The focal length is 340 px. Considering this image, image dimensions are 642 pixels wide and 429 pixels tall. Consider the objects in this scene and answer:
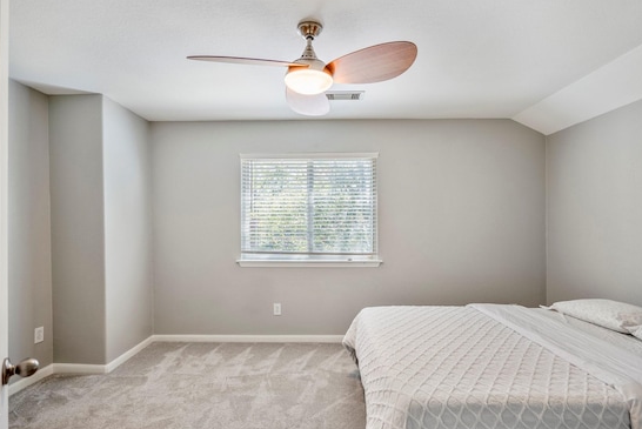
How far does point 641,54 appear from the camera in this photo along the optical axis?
7.16 ft

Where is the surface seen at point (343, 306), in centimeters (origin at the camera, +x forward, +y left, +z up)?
(370, -25, -100)

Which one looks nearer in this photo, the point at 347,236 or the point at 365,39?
the point at 365,39

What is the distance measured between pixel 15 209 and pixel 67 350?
128 centimetres

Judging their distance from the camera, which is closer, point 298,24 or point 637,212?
point 298,24

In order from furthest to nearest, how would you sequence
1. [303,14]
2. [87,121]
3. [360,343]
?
1. [87,121]
2. [360,343]
3. [303,14]

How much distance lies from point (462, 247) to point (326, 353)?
1815mm

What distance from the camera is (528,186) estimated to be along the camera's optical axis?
3645mm

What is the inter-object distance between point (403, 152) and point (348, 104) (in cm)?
88

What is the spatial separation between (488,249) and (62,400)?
13.1 feet

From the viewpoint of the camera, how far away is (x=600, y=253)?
9.58 feet

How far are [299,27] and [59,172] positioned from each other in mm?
2534

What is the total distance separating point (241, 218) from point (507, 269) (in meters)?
2.91

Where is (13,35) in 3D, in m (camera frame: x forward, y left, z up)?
(2.04, 1.78, 1.03)

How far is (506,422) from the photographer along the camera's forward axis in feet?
4.42

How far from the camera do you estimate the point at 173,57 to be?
7.61ft

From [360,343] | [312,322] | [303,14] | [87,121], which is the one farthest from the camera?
[312,322]

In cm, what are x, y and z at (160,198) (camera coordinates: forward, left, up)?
(380, 176, 18)

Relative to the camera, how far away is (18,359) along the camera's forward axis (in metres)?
2.66

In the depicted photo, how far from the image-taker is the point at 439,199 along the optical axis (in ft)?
12.1

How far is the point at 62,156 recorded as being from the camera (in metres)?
3.04

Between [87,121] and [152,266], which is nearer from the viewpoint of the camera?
[87,121]

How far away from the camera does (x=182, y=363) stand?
314 centimetres
